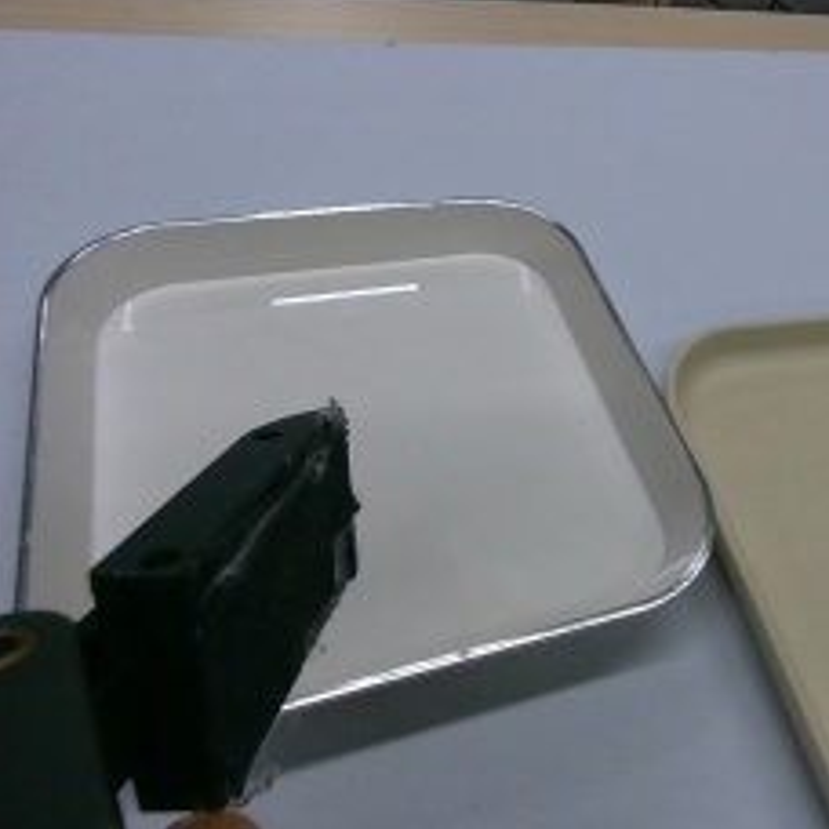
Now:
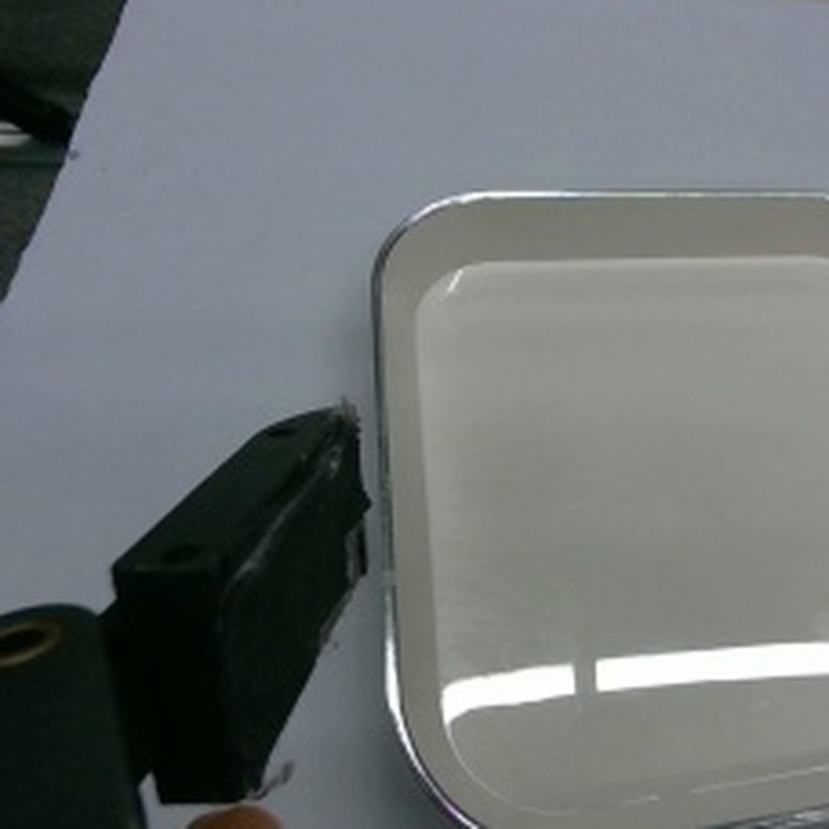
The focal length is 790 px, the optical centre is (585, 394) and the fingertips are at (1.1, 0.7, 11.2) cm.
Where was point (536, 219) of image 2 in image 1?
[211, 243]
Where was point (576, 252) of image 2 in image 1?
[254, 269]
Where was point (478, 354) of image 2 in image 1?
[154, 364]
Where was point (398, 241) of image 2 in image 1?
[63, 275]
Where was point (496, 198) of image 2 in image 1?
[165, 227]
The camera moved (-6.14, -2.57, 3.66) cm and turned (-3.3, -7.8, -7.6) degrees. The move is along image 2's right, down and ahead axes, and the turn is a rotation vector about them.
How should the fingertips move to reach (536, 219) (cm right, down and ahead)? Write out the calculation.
Same point in image 1: (211, 243)
Lens distortion: small
With the camera's turn undone = (211, 243) rotated by (3.3, 7.8, 7.6) degrees = (356, 165)
Disparity in x = 356 − 536 = -180 px
Pixels from centre = 356 − 585 = -229 px
Depth = (focal length × move right − pixels from centre × move ahead) ÷ disparity = (790 × (-6.14) − (-229) × 3.66) ÷ (-180) = (-4850.6 − (-838.14)) ÷ (-180) = -4012.46 ÷ (-180) = 22.3 cm
Right of the camera = (x − centre x) × depth ÷ focal length = (536 − 585) × 22.3 ÷ 790 = -1.4 cm
Down from the camera = (y − centre y) × depth ÷ focal length = (219 − 394) × 22.3 ÷ 790 = -4.9 cm
From the fingertips = (right, down, depth) − fingertips = (-1.4, -4.9, 22.3) − (1.1, 0.7, 11.2) = (-2.5, -5.6, 11.1) cm
Between the fingers? no
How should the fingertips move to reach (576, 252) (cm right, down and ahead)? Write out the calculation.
Same point in image 1: (254, 269)
Lens distortion: small
With the camera's turn undone = (254, 269) rotated by (3.3, 7.8, 7.6) degrees = (392, 194)
Disparity in x = 392 − 576 = -184 px
Pixels from centre = 392 − 585 = -193 px
Depth = (focal length × move right − pixels from centre × move ahead) ÷ disparity = (790 × (-6.14) − (-193) × 3.66) ÷ (-184) = (-4850.6 − (-706.38)) ÷ (-184) = -4144.22 ÷ (-184) = 22.5 cm
Right of the camera = (x − centre x) × depth ÷ focal length = (576 − 585) × 22.5 ÷ 790 = -0.3 cm
Down from the camera = (y − centre y) × depth ÷ focal length = (252 − 394) × 22.5 ÷ 790 = -4.0 cm
From the fingertips = (right, down, depth) − fingertips = (-0.3, -4.0, 22.5) − (1.1, 0.7, 11.2) = (-1.4, -4.7, 11.3) cm
Between the fingers? no
